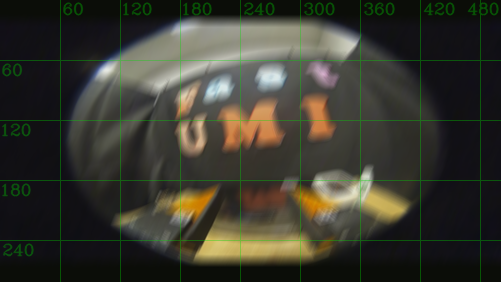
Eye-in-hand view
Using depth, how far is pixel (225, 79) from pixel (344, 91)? I get 88.7 cm.
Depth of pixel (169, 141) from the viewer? That's 97.3 cm.
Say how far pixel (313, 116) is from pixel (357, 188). About 56.9 cm.
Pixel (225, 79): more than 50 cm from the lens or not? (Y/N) Y
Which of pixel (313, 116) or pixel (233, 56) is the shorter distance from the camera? Pixel (313, 116), by the look of it.
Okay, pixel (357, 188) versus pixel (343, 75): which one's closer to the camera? That would be pixel (357, 188).
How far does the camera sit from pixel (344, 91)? Around 65.3 cm.
